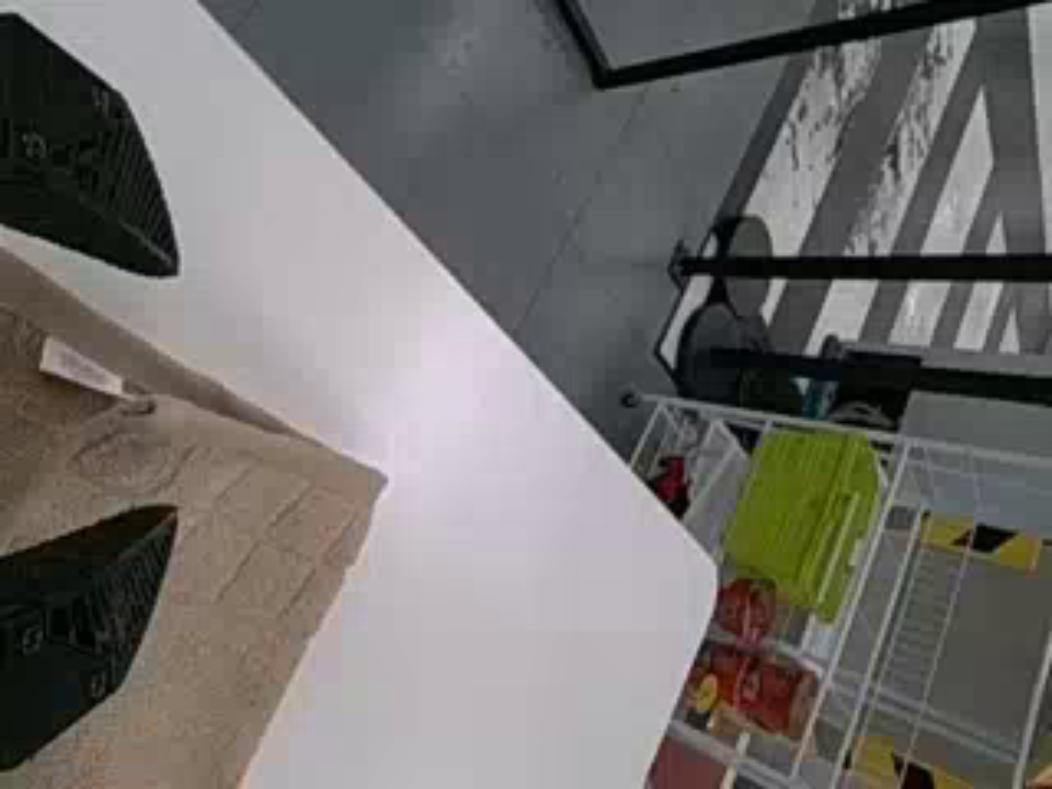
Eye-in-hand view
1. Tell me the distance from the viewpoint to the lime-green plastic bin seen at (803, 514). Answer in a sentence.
Seen from the camera, the lime-green plastic bin seen at (803, 514) lies at a depth of 140.7 centimetres.
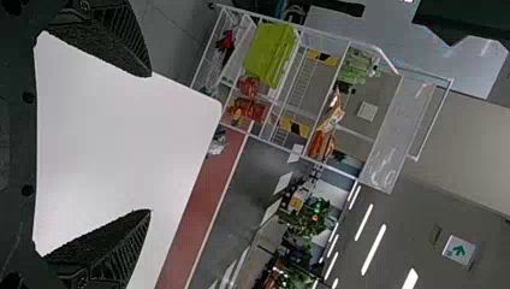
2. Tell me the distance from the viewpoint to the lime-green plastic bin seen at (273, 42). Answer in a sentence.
Seen from the camera, the lime-green plastic bin seen at (273, 42) lies at a depth of 153.2 centimetres.
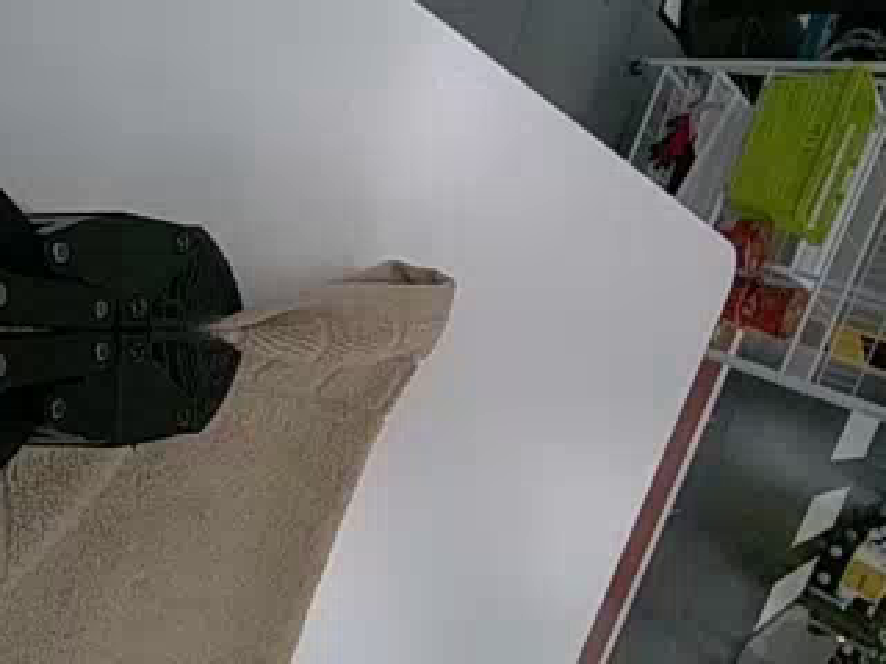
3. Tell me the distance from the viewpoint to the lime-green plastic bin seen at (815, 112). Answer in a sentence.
Seen from the camera, the lime-green plastic bin seen at (815, 112) lies at a depth of 130.4 centimetres.
